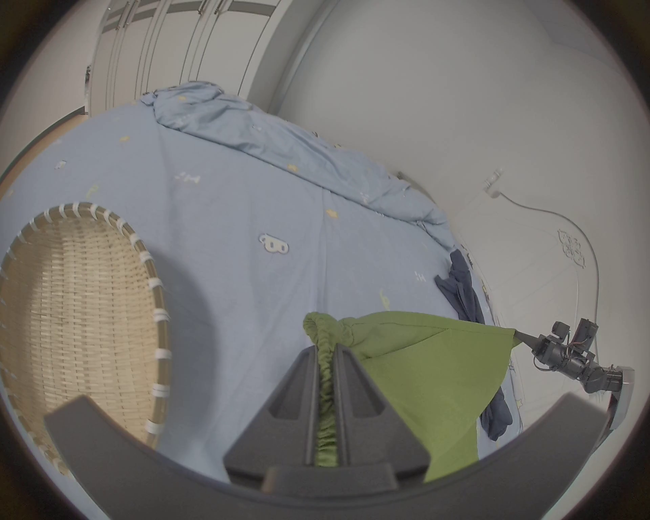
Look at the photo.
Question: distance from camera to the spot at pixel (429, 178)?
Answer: 142.5 cm

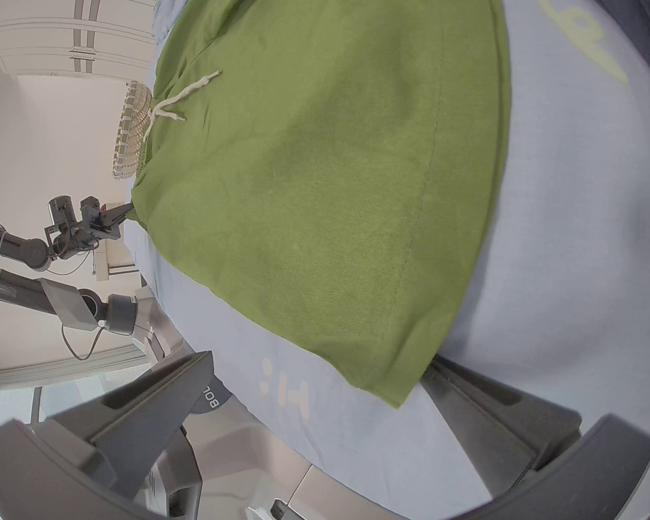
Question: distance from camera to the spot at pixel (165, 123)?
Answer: 23.2 cm

